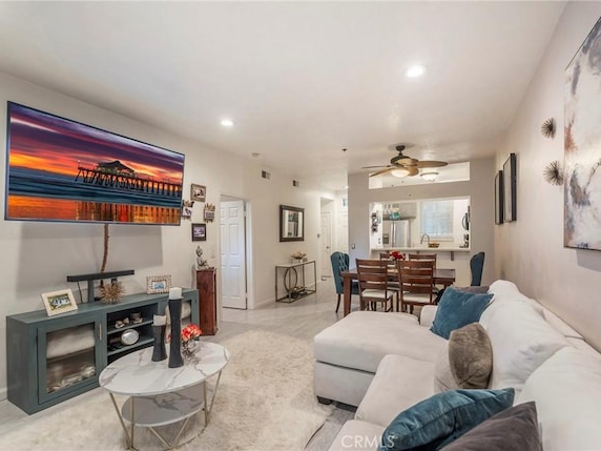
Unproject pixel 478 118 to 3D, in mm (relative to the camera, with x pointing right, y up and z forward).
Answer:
(2057, 1236, 3380)

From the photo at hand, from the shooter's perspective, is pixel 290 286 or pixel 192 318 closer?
pixel 192 318

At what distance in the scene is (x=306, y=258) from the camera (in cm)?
699

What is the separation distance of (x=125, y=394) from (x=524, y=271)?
10.6 ft

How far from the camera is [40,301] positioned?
8.65ft

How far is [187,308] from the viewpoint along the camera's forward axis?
3.52 metres

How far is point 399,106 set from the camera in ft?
9.93

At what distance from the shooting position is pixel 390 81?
2510 millimetres

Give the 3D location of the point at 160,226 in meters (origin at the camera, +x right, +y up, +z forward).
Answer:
(-1.70, -0.01, 3.66)

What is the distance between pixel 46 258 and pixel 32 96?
1.41 m

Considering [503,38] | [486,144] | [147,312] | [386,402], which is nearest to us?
[386,402]

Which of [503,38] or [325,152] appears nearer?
[503,38]

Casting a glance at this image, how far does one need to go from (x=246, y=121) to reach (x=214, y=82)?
2.89 ft

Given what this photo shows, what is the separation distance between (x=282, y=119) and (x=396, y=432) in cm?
311

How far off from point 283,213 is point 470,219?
3586mm

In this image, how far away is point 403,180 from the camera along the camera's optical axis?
6.89 metres

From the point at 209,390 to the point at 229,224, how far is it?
3442 millimetres

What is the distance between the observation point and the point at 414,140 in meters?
4.21

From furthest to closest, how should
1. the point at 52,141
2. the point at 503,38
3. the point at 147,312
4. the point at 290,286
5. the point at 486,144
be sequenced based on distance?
the point at 290,286 > the point at 486,144 > the point at 147,312 > the point at 52,141 > the point at 503,38

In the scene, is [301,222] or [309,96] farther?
[301,222]

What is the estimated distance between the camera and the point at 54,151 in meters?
2.41

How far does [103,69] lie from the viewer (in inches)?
93.7

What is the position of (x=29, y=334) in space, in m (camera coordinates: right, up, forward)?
(-1.99, -0.81, 2.24)
